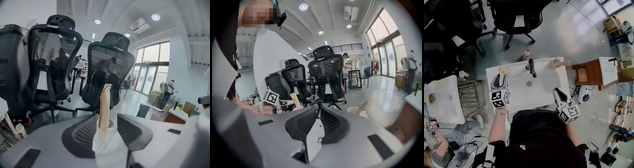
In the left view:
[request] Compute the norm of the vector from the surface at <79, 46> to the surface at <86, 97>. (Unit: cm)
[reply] 49.4 centimeters.
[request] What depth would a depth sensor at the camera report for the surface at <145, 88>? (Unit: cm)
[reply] 404.2 centimeters.
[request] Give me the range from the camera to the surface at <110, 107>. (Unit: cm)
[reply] 63.2 centimeters.
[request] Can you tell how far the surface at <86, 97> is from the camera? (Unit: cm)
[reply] 60.7 centimeters.
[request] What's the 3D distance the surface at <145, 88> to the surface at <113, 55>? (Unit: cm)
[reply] 469.7 centimeters.
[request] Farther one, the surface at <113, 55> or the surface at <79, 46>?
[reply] The surface at <113, 55>.
